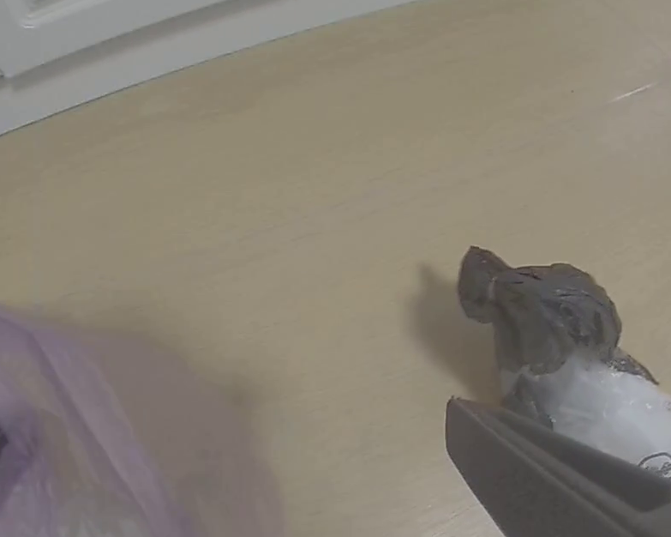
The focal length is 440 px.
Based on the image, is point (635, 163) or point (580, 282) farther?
point (635, 163)

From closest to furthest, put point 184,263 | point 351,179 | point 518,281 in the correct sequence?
point 518,281 → point 184,263 → point 351,179

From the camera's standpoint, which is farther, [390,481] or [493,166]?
[493,166]

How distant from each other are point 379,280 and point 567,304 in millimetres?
163

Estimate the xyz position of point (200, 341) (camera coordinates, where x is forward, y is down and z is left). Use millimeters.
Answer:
(338, 59, 103)

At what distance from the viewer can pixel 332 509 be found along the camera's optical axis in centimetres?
28.8

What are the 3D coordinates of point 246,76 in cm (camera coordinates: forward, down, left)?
(47.5, -22.0, 9.8)

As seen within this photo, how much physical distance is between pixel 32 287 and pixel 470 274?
369 millimetres

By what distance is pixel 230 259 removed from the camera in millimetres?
370

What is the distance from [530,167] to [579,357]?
0.21 m

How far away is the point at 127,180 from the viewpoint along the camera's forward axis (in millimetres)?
408

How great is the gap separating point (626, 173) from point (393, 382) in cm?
31.2

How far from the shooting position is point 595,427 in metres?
0.26

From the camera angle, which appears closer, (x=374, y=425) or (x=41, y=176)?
(x=374, y=425)

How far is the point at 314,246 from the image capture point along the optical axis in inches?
14.82

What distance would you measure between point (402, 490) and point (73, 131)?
1.588ft

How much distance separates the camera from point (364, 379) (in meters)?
0.33

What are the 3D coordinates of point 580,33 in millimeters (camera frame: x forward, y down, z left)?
(516, -288, -338)

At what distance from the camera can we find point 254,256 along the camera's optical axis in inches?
14.63

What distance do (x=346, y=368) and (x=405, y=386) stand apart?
4.4 cm

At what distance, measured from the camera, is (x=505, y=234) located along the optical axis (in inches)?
15.05

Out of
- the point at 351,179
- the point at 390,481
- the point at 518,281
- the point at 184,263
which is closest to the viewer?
the point at 518,281

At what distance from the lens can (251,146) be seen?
42.7 centimetres
